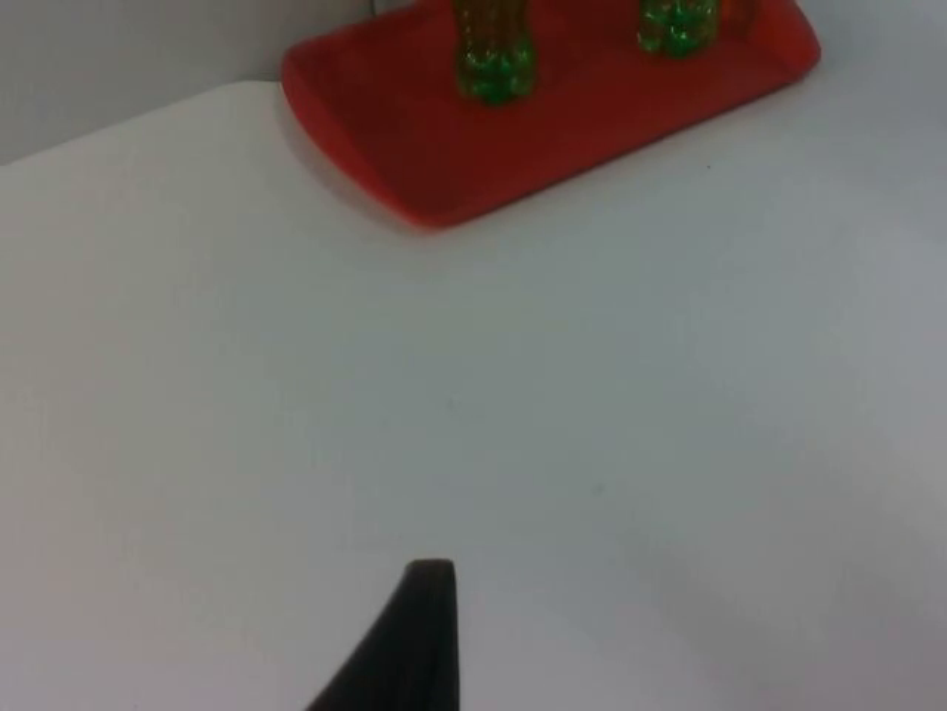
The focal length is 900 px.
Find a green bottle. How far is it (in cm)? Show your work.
Location: (494, 48)
Endpoints: (457, 53), (534, 49)
Apparent size = √((534 - 457)² + (53 - 49)²) = 77 px
True size ≈ 5.7 cm
Distance from the camera = focal length · true size / apparent size = 900 · 5.7 / 77 = 66.6 cm
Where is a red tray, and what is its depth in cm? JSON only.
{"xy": [370, 88], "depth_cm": 71.2}
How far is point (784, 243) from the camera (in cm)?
57.9
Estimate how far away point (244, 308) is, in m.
0.572
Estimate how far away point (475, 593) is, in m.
0.436
